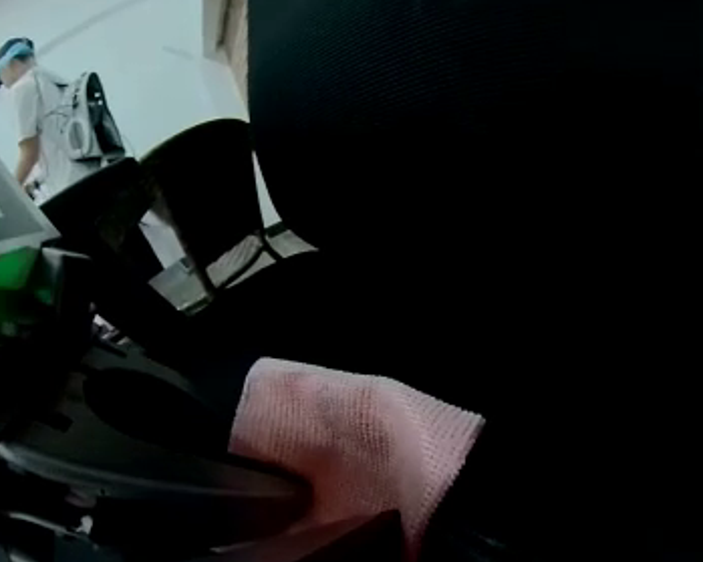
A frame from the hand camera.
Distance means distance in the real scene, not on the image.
The point at (264, 242) and the point at (415, 417) are 0.827 metres apart.
Between the point at (331, 103) and the point at (266, 424), the one lying at greater depth is the point at (331, 103).
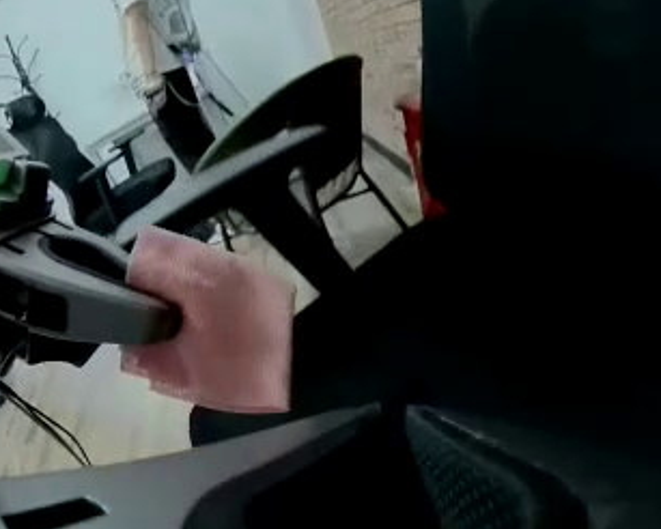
The point at (274, 304) and the point at (311, 192) are 0.576 metres apart.
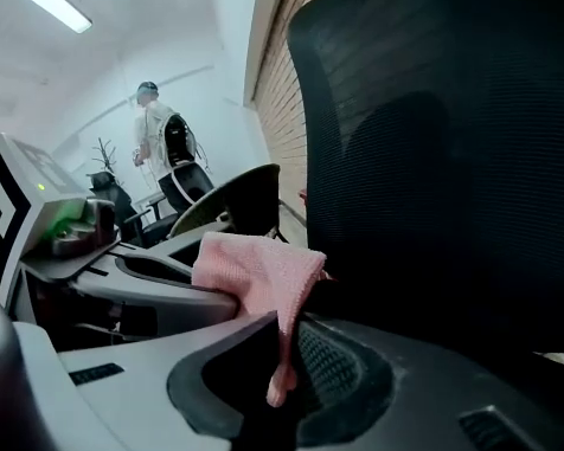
The point at (378, 194) and the point at (271, 155) are 2.041 metres apart.
